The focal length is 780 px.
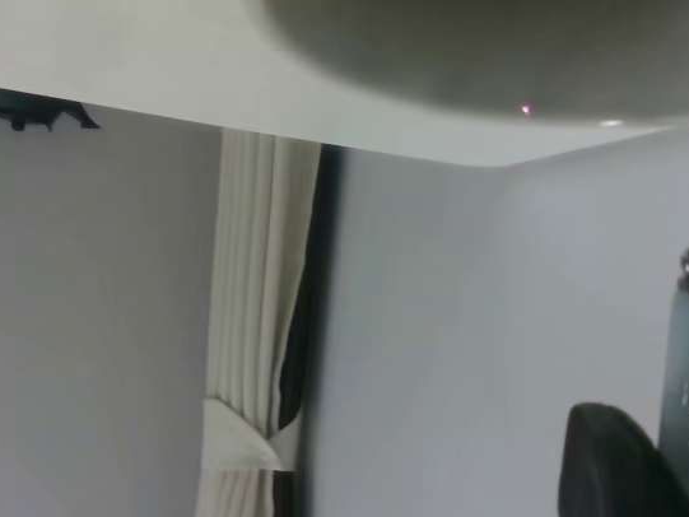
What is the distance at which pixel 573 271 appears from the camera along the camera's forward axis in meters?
0.569

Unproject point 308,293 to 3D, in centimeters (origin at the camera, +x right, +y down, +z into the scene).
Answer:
(-5.5, 5.4, 120.5)

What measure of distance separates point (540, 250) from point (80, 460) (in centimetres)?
101.4

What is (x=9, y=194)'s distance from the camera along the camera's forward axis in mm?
1327

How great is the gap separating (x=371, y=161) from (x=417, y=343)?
0.987ft

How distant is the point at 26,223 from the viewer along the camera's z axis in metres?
1.333

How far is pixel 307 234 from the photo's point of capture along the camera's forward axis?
1181mm

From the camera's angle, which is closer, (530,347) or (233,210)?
(530,347)

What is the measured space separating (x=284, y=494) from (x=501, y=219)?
657 mm

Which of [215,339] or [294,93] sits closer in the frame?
[294,93]

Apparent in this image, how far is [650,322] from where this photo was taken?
490 millimetres

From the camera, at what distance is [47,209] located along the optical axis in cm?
134.3

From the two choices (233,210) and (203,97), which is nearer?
(203,97)

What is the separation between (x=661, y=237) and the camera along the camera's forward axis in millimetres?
489

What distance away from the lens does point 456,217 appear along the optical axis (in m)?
0.760

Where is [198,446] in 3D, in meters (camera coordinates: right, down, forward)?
(-0.263, 0.338, 1.397)

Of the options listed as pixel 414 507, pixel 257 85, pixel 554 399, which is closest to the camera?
pixel 257 85

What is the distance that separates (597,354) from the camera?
1.749 ft

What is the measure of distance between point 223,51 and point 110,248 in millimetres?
1004

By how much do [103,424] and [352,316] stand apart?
0.579 meters

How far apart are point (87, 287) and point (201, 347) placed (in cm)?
22.3

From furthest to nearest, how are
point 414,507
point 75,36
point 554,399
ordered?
1. point 414,507
2. point 554,399
3. point 75,36

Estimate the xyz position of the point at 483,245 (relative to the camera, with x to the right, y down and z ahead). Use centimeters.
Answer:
(12.5, -1.2, 70.2)
